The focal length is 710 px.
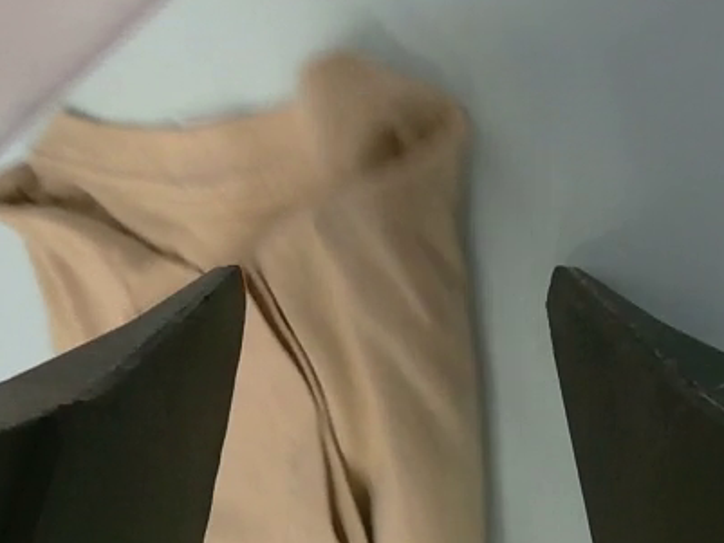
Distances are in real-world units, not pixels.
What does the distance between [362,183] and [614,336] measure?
0.069 meters

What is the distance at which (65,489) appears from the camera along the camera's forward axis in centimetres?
7.4

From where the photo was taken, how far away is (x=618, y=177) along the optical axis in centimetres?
13.5

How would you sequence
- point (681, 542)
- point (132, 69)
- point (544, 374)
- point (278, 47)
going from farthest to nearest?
point (132, 69) > point (278, 47) > point (544, 374) > point (681, 542)

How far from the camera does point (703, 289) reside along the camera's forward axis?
0.419ft

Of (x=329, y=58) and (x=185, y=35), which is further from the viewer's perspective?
(x=185, y=35)

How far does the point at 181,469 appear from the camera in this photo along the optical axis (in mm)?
107

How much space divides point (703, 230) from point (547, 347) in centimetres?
4.2

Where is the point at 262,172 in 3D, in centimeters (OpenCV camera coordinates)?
(-2.8, -2.9, 20.4)

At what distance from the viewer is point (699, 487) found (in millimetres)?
76

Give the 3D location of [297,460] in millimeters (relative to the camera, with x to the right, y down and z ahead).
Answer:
(-19, 57, 215)

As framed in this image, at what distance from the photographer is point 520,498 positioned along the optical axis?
16.5 centimetres

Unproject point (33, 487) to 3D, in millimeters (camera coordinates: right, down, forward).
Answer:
(-31, 20, 68)

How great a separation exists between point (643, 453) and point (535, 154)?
0.071 meters

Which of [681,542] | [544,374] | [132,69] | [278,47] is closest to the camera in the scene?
[681,542]

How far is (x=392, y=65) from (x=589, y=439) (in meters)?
0.096

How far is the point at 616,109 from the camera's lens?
13.3cm

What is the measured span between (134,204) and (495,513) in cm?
16.1

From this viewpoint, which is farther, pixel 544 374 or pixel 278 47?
pixel 278 47

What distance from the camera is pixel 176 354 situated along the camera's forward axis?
10.5 centimetres

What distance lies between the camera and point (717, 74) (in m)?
0.119

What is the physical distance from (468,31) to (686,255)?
0.217 ft

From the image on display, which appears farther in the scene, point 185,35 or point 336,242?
point 185,35
